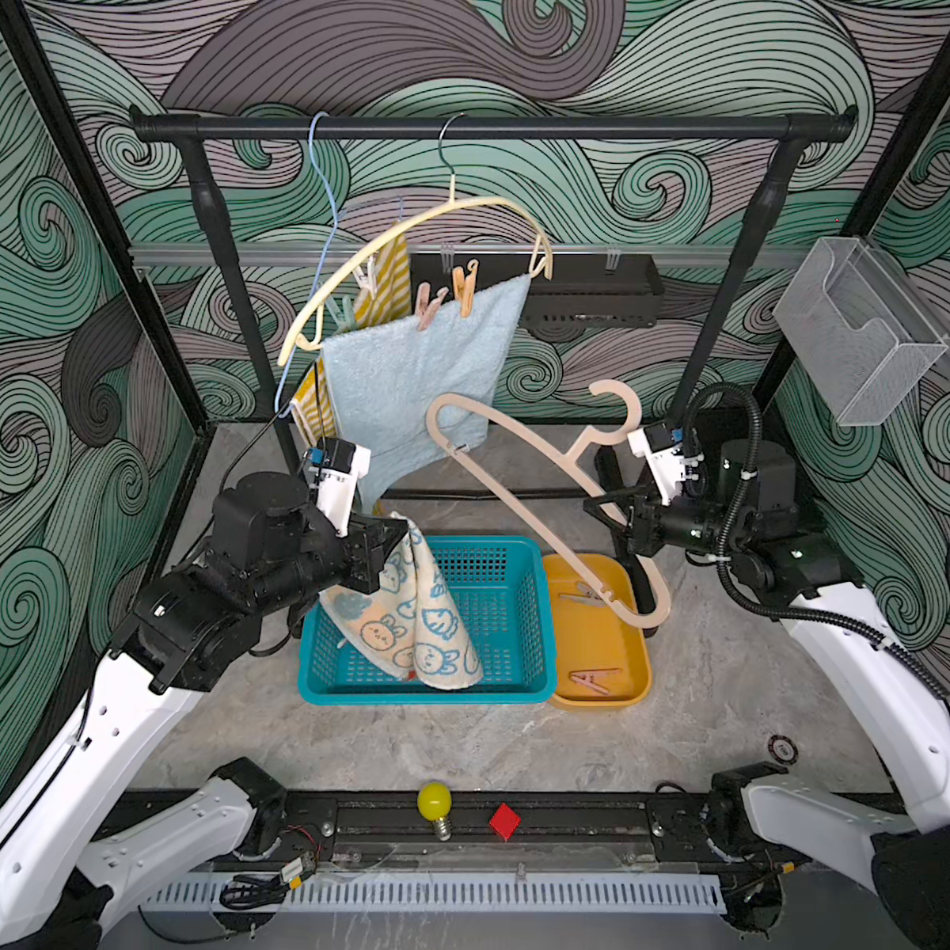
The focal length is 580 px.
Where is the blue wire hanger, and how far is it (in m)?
(309, 302), 0.553 m
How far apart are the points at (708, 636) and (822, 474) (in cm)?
38.3
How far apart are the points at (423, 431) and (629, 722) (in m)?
0.523
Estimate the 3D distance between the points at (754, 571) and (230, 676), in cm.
75.1
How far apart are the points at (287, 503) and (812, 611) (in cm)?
45.0
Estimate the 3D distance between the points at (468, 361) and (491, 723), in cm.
52.3
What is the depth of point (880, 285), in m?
0.877
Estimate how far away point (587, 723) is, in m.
0.844
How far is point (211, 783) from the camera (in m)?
0.636
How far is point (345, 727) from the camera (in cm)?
83.9
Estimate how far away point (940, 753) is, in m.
0.409
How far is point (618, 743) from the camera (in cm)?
82.5
